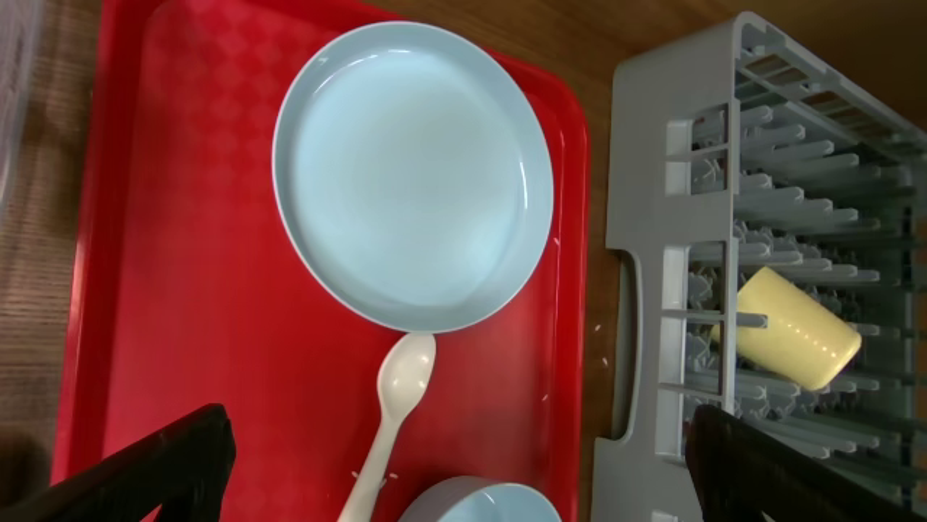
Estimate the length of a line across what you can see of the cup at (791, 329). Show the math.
Actual size ≈ 6.2 cm
Edge pixels: (765, 367), (813, 300)
Size in pixels = √((813 - 765)² + (367 - 300)²) = 82 px
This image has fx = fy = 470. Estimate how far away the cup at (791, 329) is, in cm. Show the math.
Distance from the camera = focal length · actual size / size in pixels = 470 · 6.2 / 82 = 35.5 cm
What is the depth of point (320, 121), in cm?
26.3
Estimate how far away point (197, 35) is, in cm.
23.7
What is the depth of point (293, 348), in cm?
25.6
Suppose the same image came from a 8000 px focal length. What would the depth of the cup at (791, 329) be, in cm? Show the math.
Distance from the camera = focal length · actual size / size in pixels = 8000 · 6.2 / 82 = 604.9 cm
